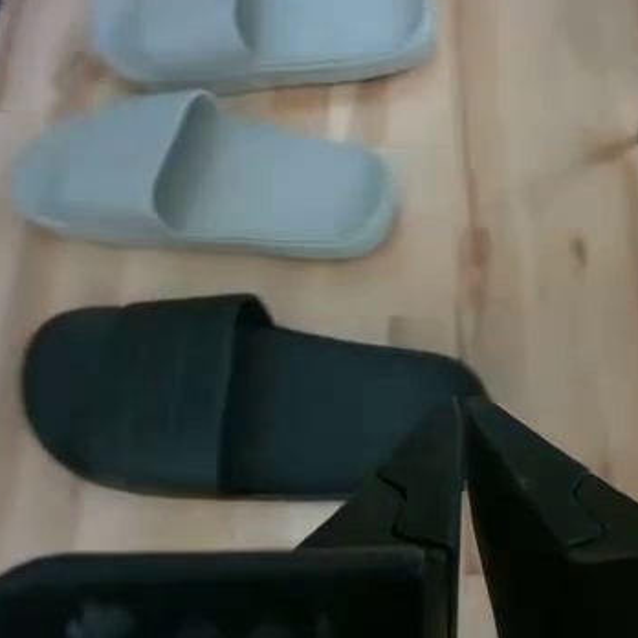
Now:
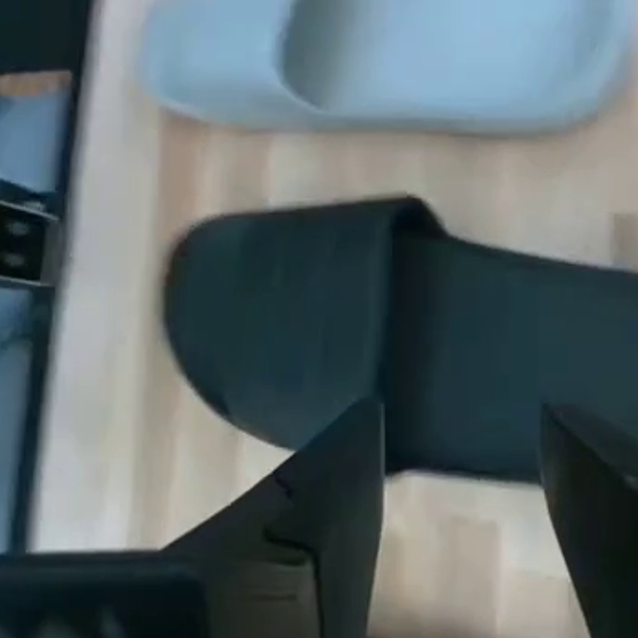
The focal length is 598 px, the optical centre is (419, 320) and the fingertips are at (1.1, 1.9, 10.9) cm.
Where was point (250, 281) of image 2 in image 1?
[116, 356]
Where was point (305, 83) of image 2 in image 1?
[166, 212]
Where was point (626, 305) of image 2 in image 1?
[396, 369]
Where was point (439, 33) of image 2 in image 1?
[269, 187]
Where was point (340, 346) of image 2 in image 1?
[196, 399]
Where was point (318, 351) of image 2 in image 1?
[177, 404]
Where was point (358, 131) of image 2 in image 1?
[200, 250]
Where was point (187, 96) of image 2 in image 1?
[61, 214]
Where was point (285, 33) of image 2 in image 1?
[157, 177]
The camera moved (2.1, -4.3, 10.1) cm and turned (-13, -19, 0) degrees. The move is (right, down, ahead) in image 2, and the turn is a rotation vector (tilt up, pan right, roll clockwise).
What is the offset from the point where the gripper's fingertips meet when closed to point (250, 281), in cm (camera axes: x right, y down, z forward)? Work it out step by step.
Same point in image 1: (116, 356)
Lens distortion: small
Corrected for the turn = (116, 356) rotated by (13, 19, 0) degrees = (335, 221)
Shift in x = 335 - 250 = 85 px
Pixels from centre = 335 - 419 = -84 px
Depth = (focal length × move right - pixels from centre × move ahead) / shift = (598 × 2.1 - (-84) × 10.1) / 85 = (1255.8 - (-848.4)) / 85 = 2104.2 / 85 = 24.8 cm
Right of the camera = (x - centre x) × depth / focal length = (250 - 419) × 24.8 / 598 = -7.0 cm
Down from the camera = (y - centre y) × depth / focal length = (281 - 320) × 24.8 / 598 = -1.6 cm
From the fingertips = (right, down, depth) - fingertips = (-7.0, -1.6, 24.8) - (1.1, 1.9, 10.9) = (-8.1, -3.5, 13.9) cm
Between the fingers? no
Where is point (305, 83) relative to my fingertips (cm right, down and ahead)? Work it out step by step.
Same point in image 1: (166, 212)
Lens distortion: small
Corrected for the turn = (166, 212) rotated by (13, 19, 0) degrees = (370, 77)
Shift in x = 370 - 305 = 65 px
Pixels from centre = 370 - 419 = -49 px
Depth = (focal length × move right - pixels from centre × move ahead) / shift = (598 × 2.1 - (-49) × 10.1) / 65 = (1255.8 - (-494.9)) / 65 = 1750.7 / 65 = 26.9 cm
Right of the camera = (x - centre x) × depth / focal length = (305 - 419) × 26.9 / 598 = -5.1 cm
Down from the camera = (y - centre y) × depth / focal length = (83 - 320) × 26.9 / 598 = -10.7 cm
From the fingertips = (right, down, depth) - fingertips = (-5.1, -10.7, 26.9) - (1.1, 1.9, 10.9) = (-6.2, -12.6, 16.0) cm
Between the fingers? no
